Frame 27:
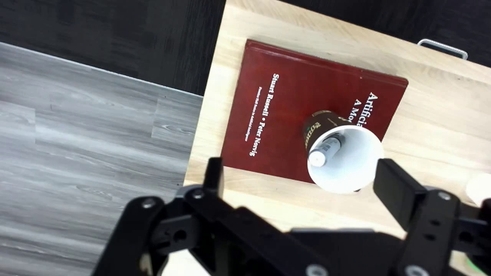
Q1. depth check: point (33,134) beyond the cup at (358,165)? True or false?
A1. true

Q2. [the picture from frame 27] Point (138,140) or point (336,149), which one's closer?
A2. point (336,149)

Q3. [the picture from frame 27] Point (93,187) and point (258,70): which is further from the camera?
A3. point (93,187)

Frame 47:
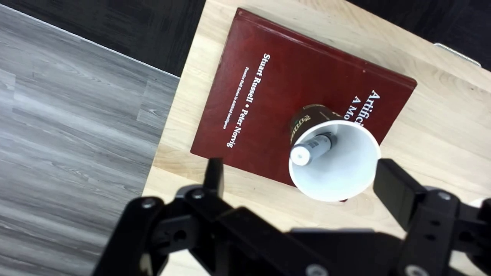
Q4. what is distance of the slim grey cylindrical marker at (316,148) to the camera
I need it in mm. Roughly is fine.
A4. 262

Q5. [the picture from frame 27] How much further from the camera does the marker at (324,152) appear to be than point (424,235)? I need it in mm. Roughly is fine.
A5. 218

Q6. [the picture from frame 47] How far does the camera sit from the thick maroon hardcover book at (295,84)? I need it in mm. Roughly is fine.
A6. 353

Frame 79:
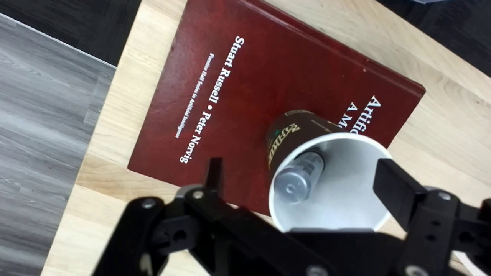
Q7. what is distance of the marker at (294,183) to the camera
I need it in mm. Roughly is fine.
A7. 154

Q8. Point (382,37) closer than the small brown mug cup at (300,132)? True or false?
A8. false

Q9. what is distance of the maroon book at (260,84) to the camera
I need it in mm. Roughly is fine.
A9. 263

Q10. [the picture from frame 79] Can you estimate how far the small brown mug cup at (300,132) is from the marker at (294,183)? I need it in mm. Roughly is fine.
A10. 56

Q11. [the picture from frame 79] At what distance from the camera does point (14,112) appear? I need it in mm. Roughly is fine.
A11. 1115

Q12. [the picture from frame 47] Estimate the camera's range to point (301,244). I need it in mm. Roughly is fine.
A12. 80

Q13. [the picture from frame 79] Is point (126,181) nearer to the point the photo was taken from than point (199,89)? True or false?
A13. false

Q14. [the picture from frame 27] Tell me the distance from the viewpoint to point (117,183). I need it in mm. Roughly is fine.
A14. 1491

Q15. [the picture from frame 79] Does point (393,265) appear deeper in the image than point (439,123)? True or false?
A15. false

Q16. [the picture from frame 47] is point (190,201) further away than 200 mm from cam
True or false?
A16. false

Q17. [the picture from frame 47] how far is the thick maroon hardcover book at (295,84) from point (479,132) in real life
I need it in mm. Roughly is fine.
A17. 291

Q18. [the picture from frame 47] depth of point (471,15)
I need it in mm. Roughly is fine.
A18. 1131

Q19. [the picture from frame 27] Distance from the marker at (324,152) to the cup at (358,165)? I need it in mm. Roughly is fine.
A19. 85

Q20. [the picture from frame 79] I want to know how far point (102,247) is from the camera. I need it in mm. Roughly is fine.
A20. 350

